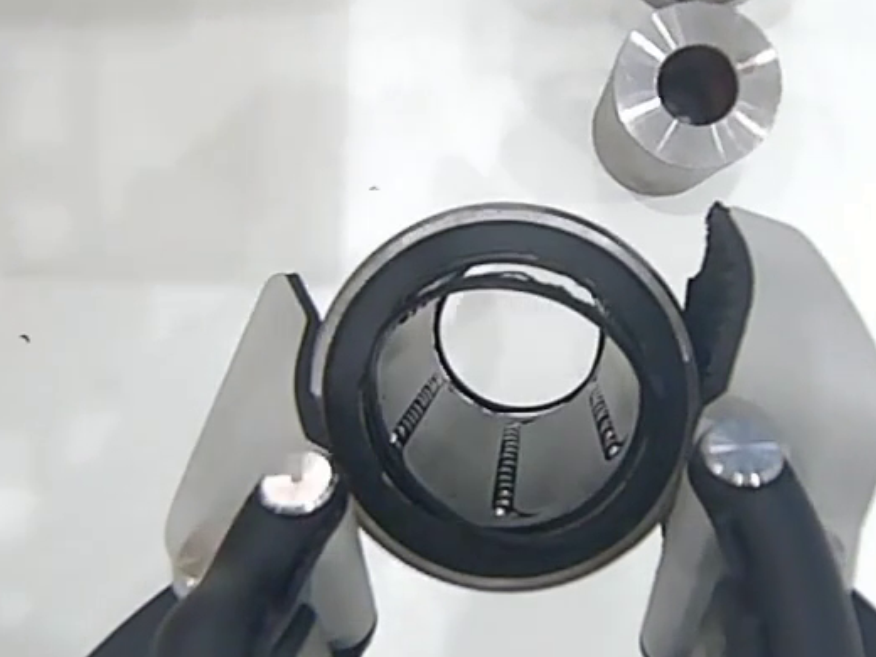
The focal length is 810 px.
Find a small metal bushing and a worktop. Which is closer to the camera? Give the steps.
Small metal bushing: pixel (683, 98), depth ≈ 18.1 cm
Worktop: pixel (157, 98), depth ≈ 22.7 cm
Depths: 18.1 < 22.7
Closer: small metal bushing
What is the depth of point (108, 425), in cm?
22.5
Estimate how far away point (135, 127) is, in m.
0.227
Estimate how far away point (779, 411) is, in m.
0.085
